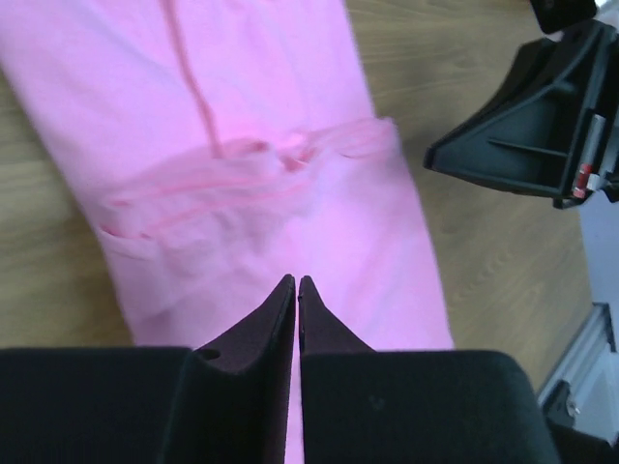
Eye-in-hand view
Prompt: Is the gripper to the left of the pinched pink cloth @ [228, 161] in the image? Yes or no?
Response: no

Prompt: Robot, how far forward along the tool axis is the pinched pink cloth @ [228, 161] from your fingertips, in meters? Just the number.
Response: 0.08

